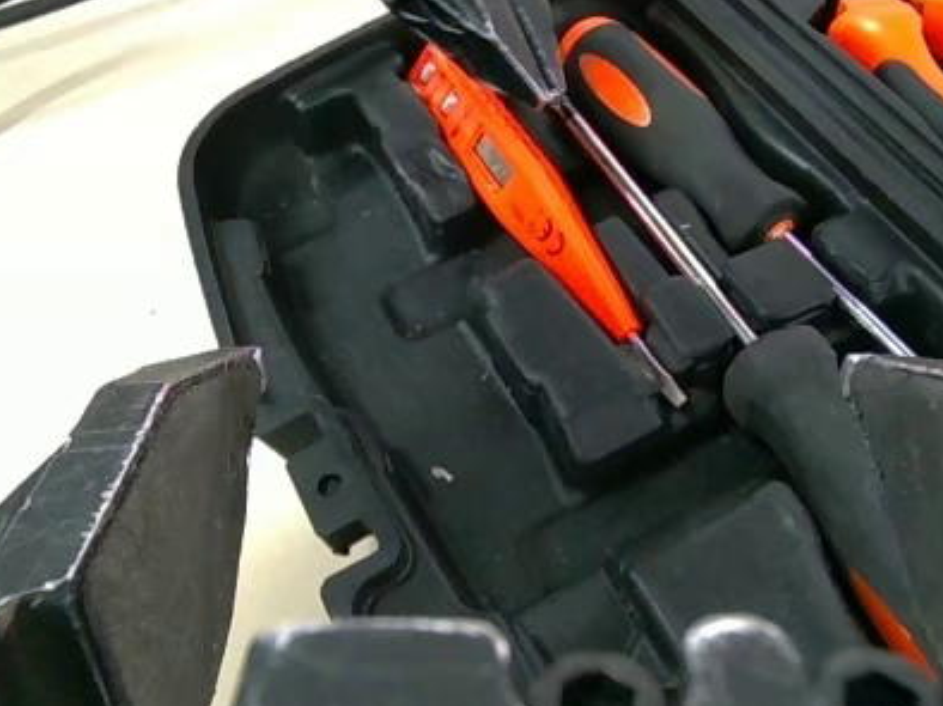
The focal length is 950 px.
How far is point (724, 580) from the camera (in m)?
0.166
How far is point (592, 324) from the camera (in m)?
0.199
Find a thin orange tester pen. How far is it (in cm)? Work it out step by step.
Location: (525, 187)
Opposite edges: (524, 250), (578, 207)
Apparent size = √((578 - 524)² + (250 - 207)²) = 69 px
True size ≈ 1.6 cm
Distance from the camera = focal length · true size / apparent size = 950 · 1.6 / 69 = 22.0 cm
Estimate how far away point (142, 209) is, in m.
0.269
